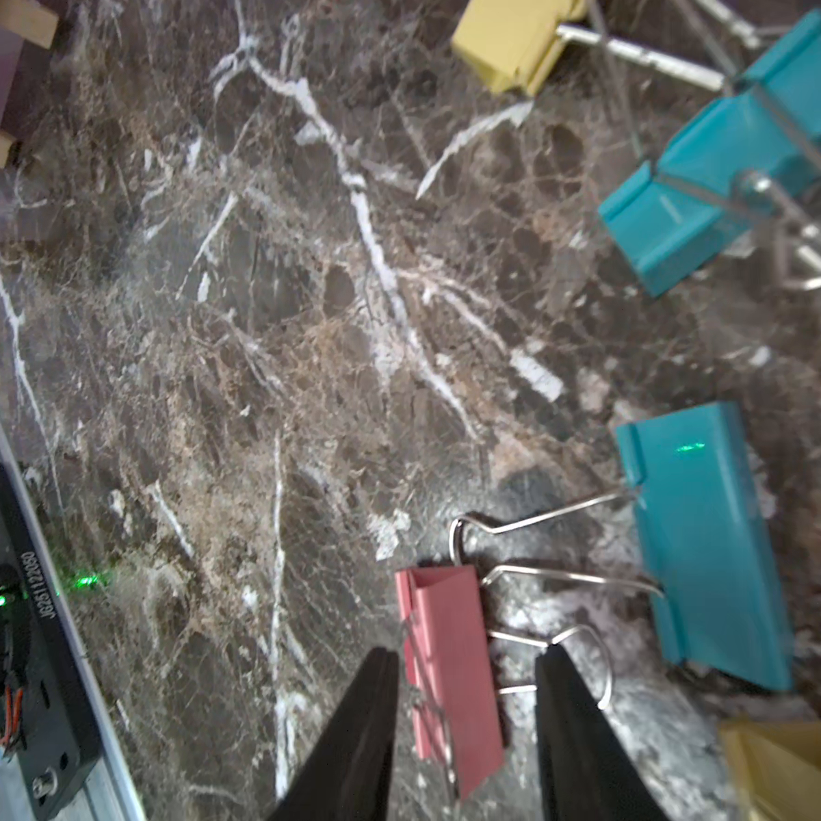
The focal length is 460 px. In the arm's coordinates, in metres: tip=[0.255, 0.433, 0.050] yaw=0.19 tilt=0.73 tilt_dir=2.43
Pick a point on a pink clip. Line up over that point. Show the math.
Pink clip: at (451, 675)
Spot straight below the gripper: (527, 618)
Error right in the image ≈ -0.015 m
Error up in the image ≈ -0.011 m
Image right, in the arm's axes = (cos(yaw), sin(yaw)) = (cos(0.19), sin(0.19)) = (0.982, 0.189)
Image up, in the arm's axes = (-sin(yaw), cos(yaw)) = (-0.189, 0.982)
Move = error right × image right + error up × image up = -0.015 × (0.982, 0.189) + (-0.011) × (-0.189, 0.982) = (-0.013, -0.014) m
Goal = tip + move = (0.255, 0.433) + (-0.013, -0.014) = (0.242, 0.419) m
Length of the move = √((-0.013)² + (-0.014)²) = 0.019 m
Lined up before the move (within 0.02 m)? 0.019 < 0.02, so yes
